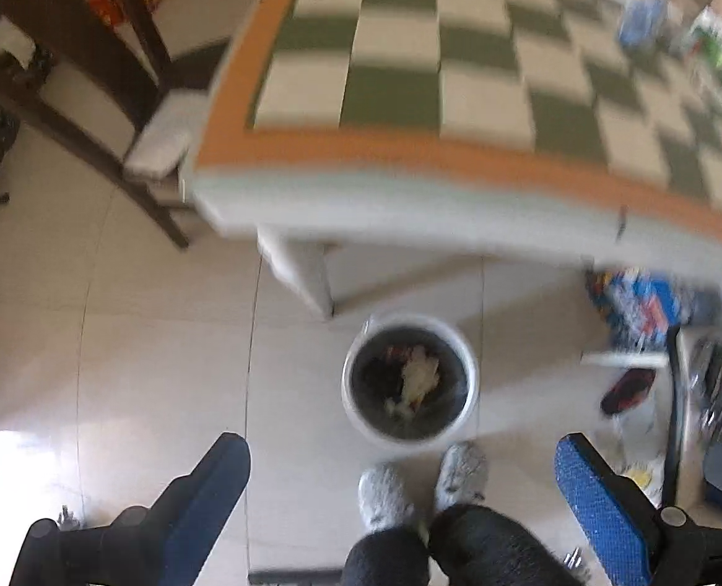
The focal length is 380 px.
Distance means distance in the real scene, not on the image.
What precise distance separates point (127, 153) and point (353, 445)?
2.781 feet

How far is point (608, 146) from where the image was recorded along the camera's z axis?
26.3cm

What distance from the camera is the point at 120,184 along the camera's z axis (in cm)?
63.1

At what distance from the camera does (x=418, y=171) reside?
0.816 ft

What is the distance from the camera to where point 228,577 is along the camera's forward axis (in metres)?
0.796

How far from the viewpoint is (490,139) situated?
0.843 feet

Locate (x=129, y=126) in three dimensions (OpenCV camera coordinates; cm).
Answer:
(-88.5, -64.1, 113.8)

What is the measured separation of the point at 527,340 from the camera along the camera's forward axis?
3.138 feet

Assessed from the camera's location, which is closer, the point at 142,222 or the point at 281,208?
the point at 281,208

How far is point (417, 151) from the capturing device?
252mm

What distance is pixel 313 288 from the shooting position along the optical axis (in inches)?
23.99

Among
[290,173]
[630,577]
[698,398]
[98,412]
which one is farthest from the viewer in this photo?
[98,412]

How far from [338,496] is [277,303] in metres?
0.524

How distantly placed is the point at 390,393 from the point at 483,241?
599mm

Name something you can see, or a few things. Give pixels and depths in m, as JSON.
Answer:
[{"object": "checkered table", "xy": [433, 49], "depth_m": 0.282}, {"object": "white trash bin", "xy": [410, 379], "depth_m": 0.825}, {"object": "tiled floor", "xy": [148, 339], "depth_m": 0.955}]

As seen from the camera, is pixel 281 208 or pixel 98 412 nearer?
pixel 281 208

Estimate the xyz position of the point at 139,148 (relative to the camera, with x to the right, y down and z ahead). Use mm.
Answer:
(-443, -292, 617)

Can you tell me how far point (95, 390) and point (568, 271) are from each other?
1474 mm
